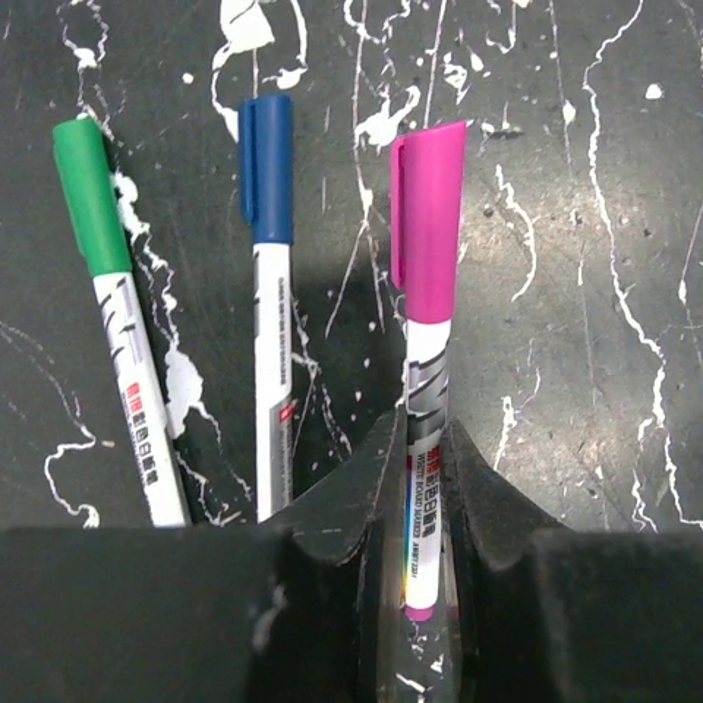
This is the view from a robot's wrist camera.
**Question:** If the wrist camera were aimed at the blue-capped pen at column 262, row 116, which way should it pan to aim at the purple pen cap at column 426, row 167, right or left?
**Answer:** Right

**Question:** If the camera had to face away from the green pen at column 81, row 160, which way would it rotate, right or left?
**Answer:** Right

**Question:** Which direction, left or right, should a viewer glance to move from the purple pen cap at column 426, row 167 over to the green pen at column 81, row 160 in this picture?
**Answer:** Left

